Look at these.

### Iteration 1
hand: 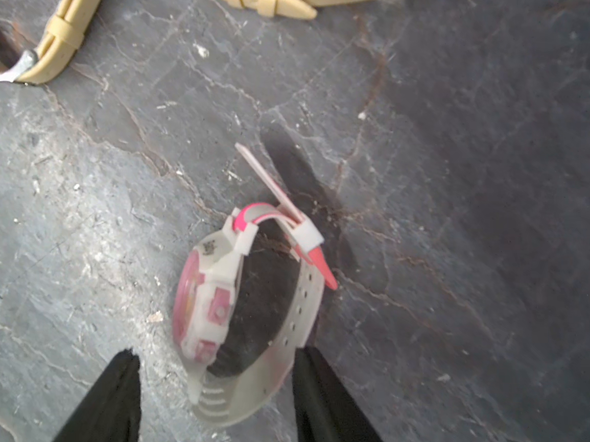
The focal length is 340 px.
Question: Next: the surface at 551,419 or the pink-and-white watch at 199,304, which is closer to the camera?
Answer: The pink-and-white watch at 199,304.

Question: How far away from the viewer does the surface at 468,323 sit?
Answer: 138mm.

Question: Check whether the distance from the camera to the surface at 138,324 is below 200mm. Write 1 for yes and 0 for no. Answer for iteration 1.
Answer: 1


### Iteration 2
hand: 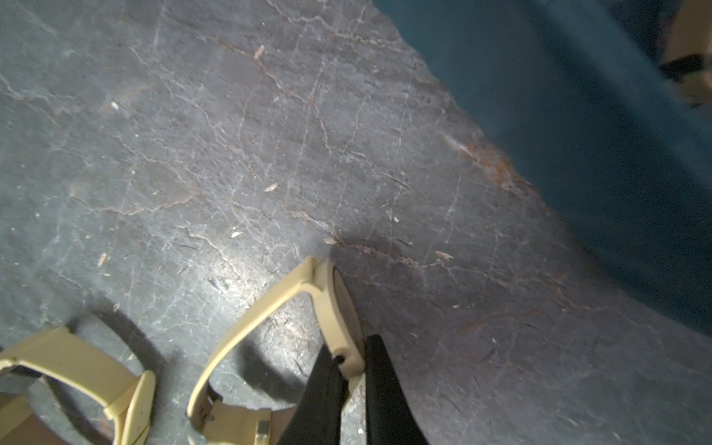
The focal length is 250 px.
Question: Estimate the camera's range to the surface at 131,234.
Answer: 114mm.

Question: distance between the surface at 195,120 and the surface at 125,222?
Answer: 55mm.

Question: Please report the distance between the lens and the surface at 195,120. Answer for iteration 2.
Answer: 110mm.


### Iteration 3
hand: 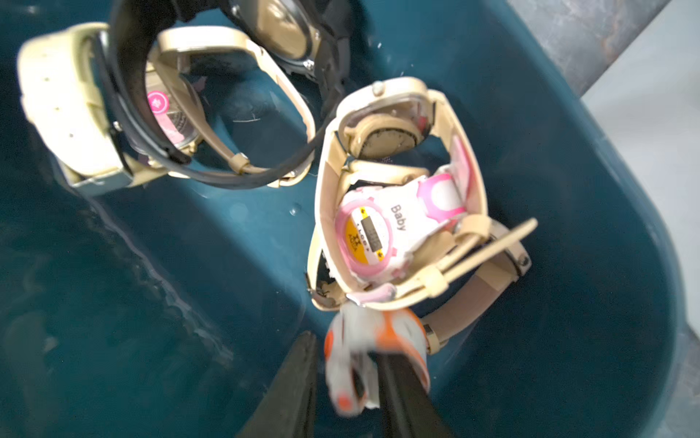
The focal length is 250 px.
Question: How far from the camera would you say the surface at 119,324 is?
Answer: 83mm.

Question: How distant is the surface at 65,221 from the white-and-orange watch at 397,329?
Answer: 127mm.

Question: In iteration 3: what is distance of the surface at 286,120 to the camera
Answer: 123mm.

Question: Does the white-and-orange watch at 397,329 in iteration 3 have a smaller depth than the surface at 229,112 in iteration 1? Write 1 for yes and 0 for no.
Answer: 1

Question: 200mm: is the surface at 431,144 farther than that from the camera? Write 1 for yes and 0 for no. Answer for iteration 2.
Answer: 0

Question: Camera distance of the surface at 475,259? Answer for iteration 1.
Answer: 135mm.

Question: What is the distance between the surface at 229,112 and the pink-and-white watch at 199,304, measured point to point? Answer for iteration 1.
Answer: 60mm.

